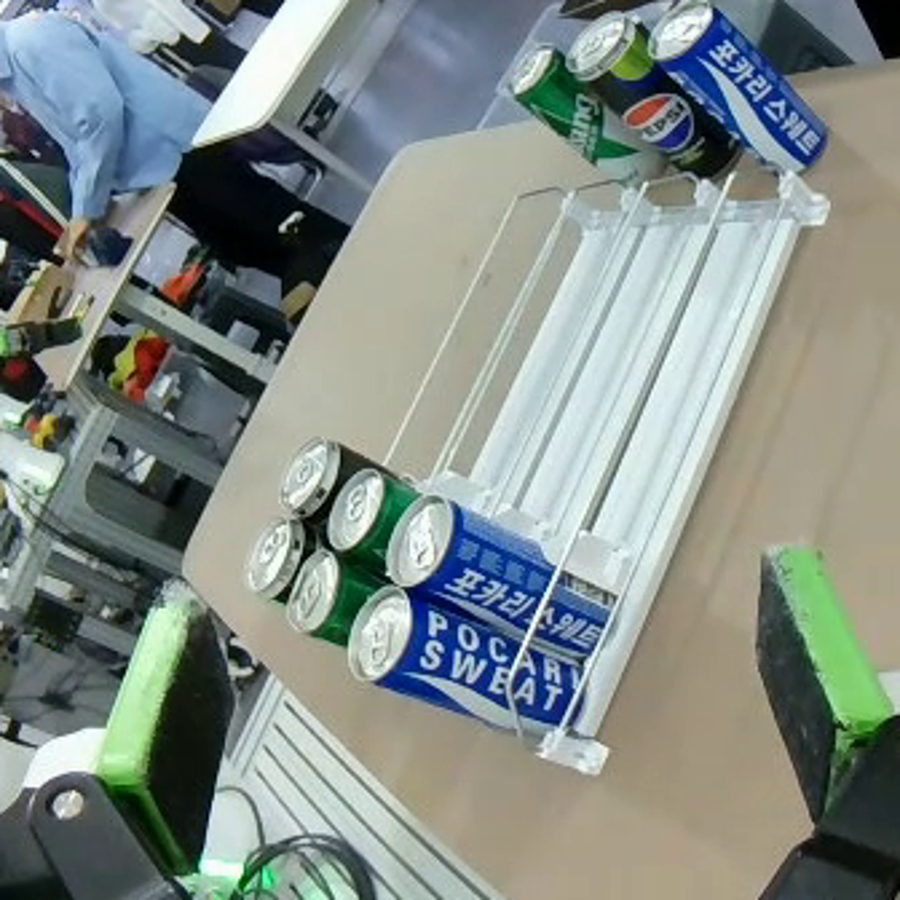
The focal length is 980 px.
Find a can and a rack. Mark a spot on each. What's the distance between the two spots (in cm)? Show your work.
Can: at (703, 46), depth ≈ 57.9 cm
Rack: at (601, 395), depth ≈ 66.5 cm
Gap in the image plane ≈ 22.6 cm
Depth gap = 66.5 - 57.9 = 8.6 cm
Total distance = √(gap in the image plane² + depth gap²) = √(22.6² + 8.6²) = 24.2 cm
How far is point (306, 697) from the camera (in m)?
0.75
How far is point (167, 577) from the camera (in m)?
2.60
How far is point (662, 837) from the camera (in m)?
0.46
